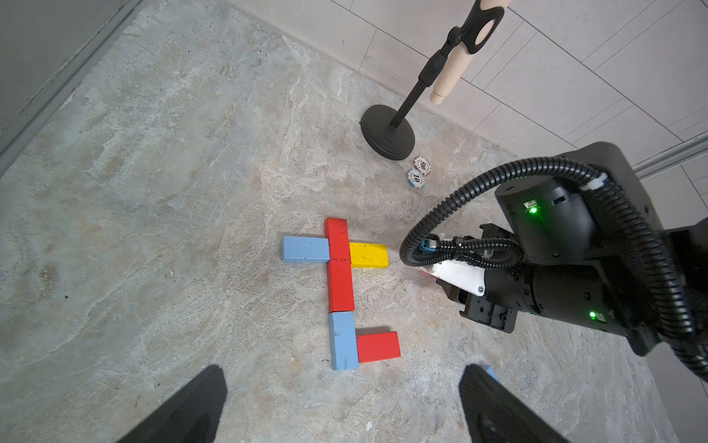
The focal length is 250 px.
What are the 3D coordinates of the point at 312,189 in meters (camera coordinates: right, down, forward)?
(-0.048, -0.058, 0.370)

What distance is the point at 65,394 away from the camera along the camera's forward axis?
200 mm

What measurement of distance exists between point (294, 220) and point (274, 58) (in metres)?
0.303

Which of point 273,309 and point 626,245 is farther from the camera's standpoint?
point 273,309

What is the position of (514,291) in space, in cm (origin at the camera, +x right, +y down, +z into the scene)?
(17.7, 5.8, 25.6)

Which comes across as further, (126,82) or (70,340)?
(126,82)

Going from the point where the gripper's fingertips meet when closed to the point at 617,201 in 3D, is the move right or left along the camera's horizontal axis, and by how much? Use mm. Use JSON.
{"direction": "right", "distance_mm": 172}

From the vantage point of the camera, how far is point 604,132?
61.2 cm

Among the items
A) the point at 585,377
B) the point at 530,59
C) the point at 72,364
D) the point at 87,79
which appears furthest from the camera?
the point at 530,59

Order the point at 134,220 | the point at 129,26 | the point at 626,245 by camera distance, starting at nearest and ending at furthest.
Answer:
the point at 626,245
the point at 134,220
the point at 129,26

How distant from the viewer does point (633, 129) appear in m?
0.595

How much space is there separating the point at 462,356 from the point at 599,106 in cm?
62.7

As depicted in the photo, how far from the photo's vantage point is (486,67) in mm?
522

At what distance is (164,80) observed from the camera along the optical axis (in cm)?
34.8

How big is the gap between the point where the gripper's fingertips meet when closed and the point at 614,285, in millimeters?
204

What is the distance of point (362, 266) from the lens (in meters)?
0.348

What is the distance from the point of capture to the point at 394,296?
35.6cm

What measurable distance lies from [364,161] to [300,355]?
30.1 centimetres

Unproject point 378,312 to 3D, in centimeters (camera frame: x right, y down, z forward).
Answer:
(4.8, 10.4, 33.8)

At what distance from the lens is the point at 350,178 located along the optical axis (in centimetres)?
40.6

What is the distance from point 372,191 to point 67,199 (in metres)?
0.369

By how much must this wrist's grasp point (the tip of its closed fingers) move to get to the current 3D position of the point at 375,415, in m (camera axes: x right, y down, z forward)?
(0.037, 0.150, 0.193)

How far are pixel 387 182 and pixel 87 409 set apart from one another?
1.408 feet

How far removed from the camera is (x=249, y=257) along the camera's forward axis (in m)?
0.300

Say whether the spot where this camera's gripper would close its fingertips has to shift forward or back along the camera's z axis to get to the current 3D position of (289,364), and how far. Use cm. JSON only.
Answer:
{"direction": "forward", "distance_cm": 17.8}

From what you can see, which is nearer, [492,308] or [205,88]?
[492,308]

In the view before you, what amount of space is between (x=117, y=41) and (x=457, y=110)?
651 millimetres
